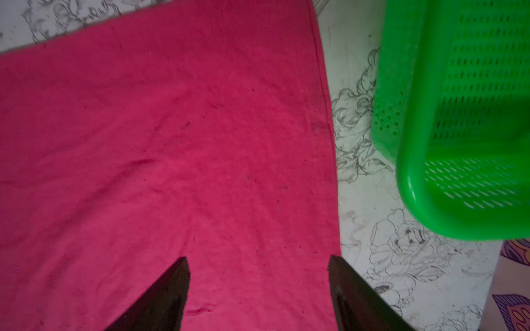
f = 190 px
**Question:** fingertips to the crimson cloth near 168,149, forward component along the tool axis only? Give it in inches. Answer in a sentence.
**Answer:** Ignoring sideways offset, the crimson cloth near 168,149 is ahead of the fingertips along the tool axis by 4.8 inches.

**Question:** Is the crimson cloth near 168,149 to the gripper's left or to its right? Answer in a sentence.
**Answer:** Relative to the end effector, the crimson cloth near 168,149 falls on the left.

